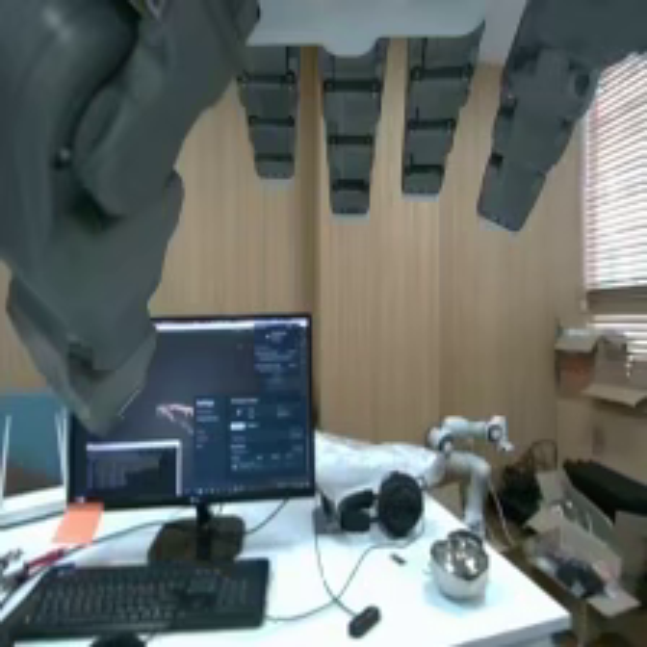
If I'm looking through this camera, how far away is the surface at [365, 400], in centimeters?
255.2 cm, roughly.
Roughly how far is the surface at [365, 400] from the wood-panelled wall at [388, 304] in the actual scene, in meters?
I'd say 0.492 m.
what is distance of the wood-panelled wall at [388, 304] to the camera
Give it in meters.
Estimated at 2.605 m.
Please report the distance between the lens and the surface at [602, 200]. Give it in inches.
It's about 120.4 in away.
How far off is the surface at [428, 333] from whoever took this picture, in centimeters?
Roughly 266.1 cm.
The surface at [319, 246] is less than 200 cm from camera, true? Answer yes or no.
no
